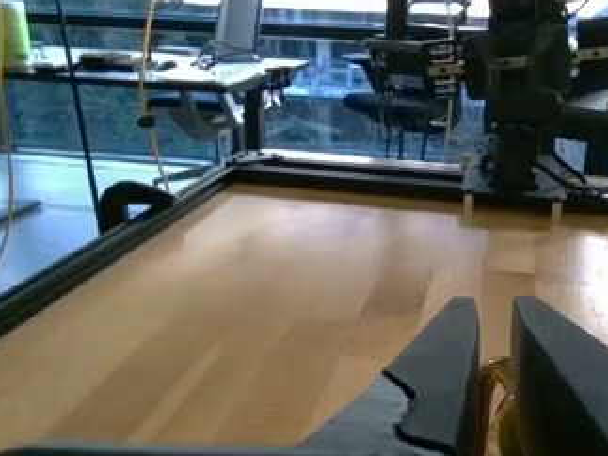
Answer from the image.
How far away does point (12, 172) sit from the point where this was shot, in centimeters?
384.0 centimeters.
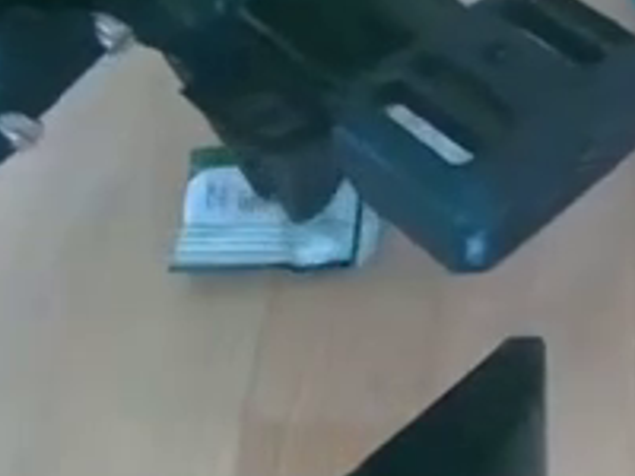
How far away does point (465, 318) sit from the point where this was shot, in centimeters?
25.5 centimeters.
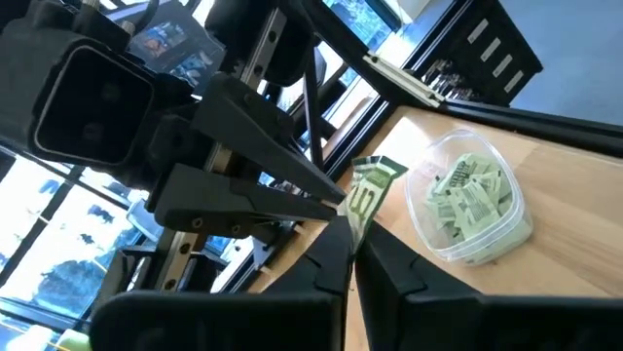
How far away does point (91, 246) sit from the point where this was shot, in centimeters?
329.1 centimeters.
